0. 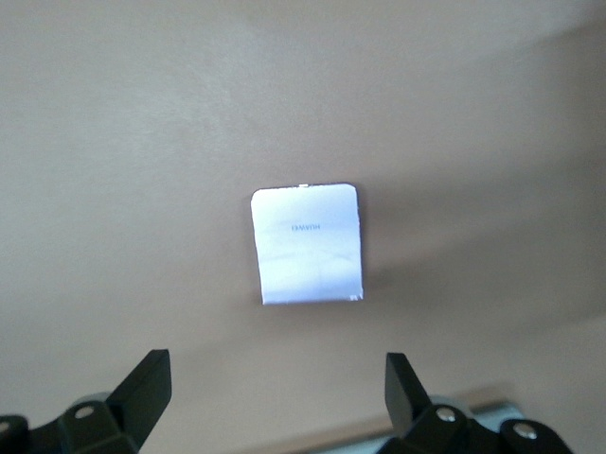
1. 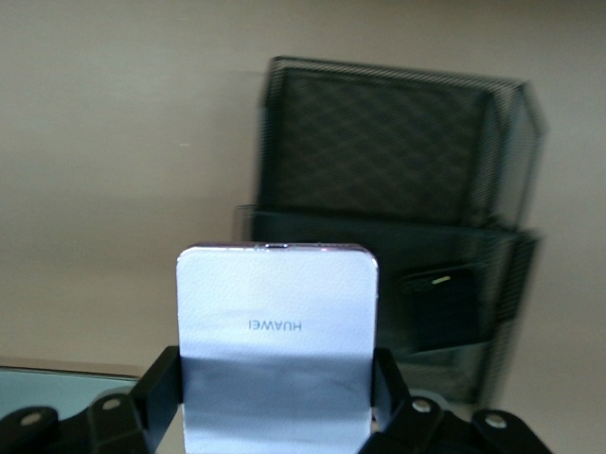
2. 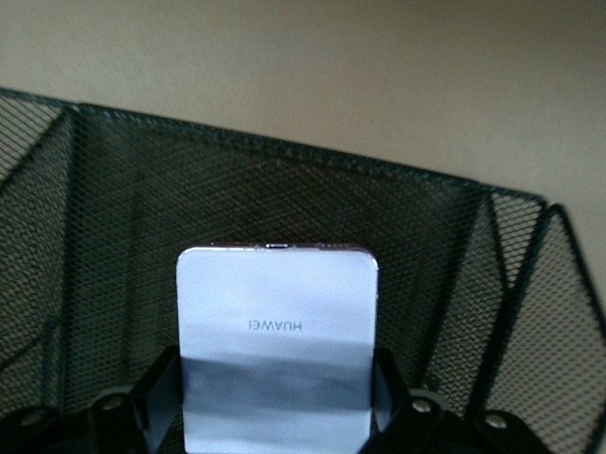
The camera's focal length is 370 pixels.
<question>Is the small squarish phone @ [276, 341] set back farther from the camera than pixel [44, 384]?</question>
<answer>No</answer>
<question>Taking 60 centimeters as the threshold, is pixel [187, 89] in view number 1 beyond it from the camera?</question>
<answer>No</answer>
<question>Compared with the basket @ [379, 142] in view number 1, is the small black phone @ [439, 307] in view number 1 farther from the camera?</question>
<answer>No</answer>
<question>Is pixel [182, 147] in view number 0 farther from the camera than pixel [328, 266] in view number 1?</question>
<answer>Yes</answer>
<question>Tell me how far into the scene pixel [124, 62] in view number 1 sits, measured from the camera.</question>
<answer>41.4 centimeters</answer>
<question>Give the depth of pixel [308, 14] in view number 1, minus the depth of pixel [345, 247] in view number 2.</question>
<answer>25.4 centimeters</answer>
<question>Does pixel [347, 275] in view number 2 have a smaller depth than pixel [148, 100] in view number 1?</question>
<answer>Yes</answer>
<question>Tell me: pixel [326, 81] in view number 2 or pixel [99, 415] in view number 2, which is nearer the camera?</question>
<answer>Pixel [99, 415] in view number 2</answer>
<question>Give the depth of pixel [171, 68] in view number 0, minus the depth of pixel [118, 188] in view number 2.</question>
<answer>4.7 centimeters</answer>
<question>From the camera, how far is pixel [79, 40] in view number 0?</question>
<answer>25.5 centimeters</answer>
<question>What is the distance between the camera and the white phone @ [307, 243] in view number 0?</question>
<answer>26.8 centimeters</answer>
